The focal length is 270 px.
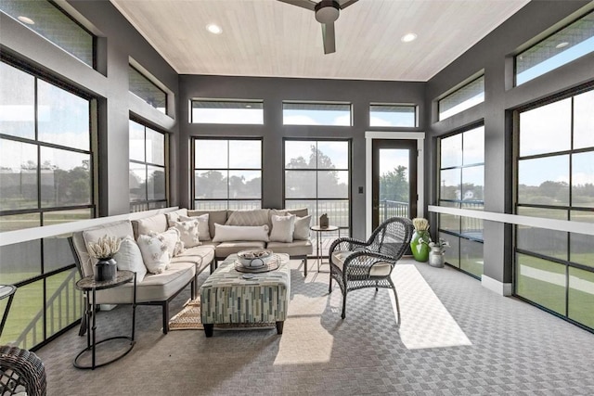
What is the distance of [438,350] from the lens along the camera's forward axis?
2.08 metres

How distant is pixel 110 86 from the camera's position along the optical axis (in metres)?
2.82

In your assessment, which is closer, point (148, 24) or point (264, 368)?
point (264, 368)

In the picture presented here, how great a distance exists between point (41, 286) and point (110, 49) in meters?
2.38

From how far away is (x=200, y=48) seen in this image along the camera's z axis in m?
3.65

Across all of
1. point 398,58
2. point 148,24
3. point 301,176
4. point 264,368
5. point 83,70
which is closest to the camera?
point 264,368

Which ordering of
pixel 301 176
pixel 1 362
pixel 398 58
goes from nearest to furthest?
pixel 1 362
pixel 398 58
pixel 301 176

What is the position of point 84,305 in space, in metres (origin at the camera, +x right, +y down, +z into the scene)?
(-1.88, 0.95, 2.35)

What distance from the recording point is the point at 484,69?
136 inches

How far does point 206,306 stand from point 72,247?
3.90 feet

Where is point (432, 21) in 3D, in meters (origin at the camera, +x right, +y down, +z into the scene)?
(1.58, -2.04, 3.08)

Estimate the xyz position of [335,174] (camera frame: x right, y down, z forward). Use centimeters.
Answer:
(70, -42, 486)

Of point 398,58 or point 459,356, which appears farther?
point 398,58

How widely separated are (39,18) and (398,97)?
4732mm

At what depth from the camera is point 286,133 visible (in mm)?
4656

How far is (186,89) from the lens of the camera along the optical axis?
14.8ft

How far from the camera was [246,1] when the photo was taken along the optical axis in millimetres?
2730

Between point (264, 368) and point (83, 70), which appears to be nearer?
point (264, 368)

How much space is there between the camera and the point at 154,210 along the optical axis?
3.79m

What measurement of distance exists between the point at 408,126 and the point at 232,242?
3.71 metres

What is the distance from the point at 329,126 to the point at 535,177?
2.91 m

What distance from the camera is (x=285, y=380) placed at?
1.76m

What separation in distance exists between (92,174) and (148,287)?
140cm
